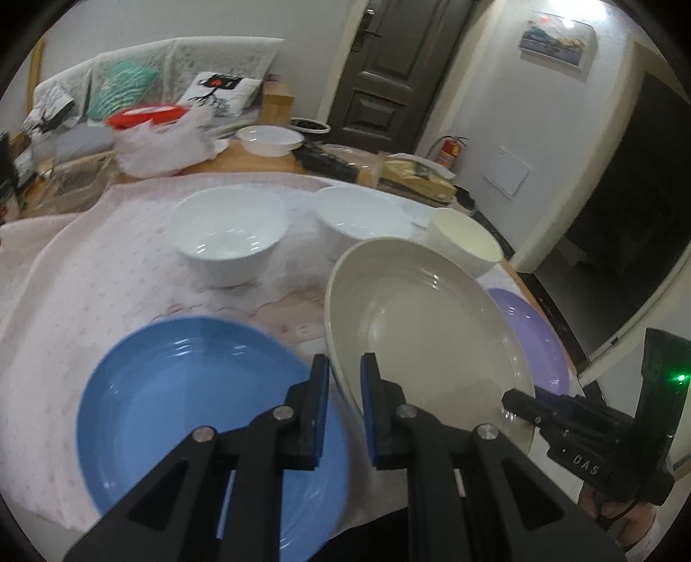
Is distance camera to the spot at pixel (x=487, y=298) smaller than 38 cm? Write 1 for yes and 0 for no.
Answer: 1
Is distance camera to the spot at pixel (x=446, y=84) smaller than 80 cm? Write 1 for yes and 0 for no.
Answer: 0
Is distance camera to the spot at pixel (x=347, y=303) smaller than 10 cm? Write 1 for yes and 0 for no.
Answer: 0
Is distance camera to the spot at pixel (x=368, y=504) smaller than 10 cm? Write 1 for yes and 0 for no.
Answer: 0
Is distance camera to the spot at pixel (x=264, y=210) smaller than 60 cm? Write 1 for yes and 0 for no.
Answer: 1
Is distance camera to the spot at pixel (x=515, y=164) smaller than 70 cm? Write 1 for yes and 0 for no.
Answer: 0
